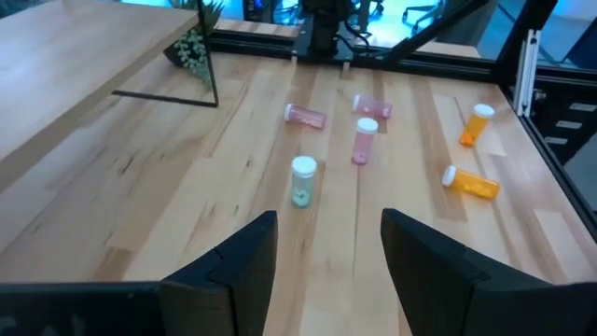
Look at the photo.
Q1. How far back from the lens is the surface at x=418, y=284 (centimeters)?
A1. 7.9

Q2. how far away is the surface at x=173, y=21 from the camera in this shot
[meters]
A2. 0.368

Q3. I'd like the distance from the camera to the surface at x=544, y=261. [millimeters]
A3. 324

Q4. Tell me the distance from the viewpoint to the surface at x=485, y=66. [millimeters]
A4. 623

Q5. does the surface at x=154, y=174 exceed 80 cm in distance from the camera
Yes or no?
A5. No.

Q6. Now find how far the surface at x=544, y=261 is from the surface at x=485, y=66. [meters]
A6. 0.451

